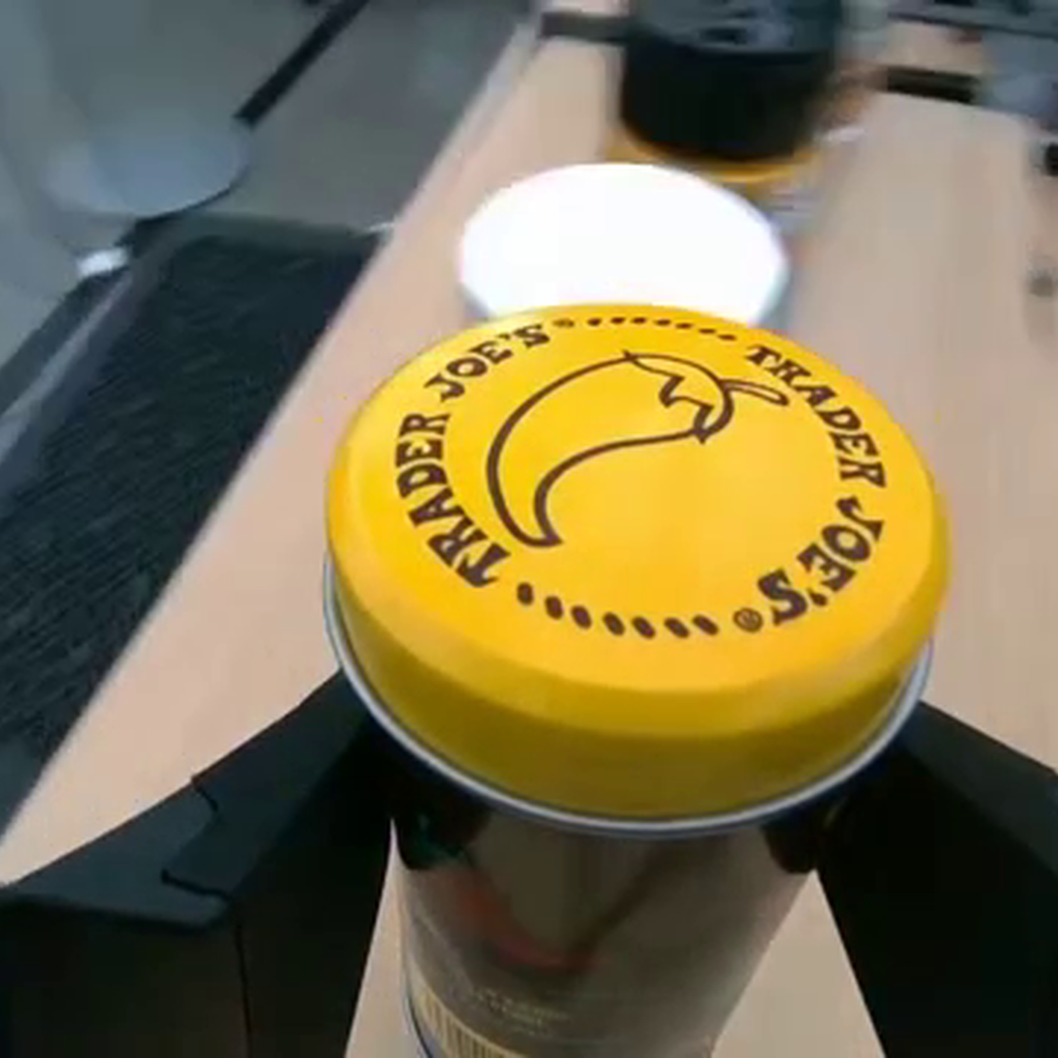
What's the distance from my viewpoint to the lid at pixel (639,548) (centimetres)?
6.5 centimetres
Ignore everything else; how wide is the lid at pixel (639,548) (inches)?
1.7 inches
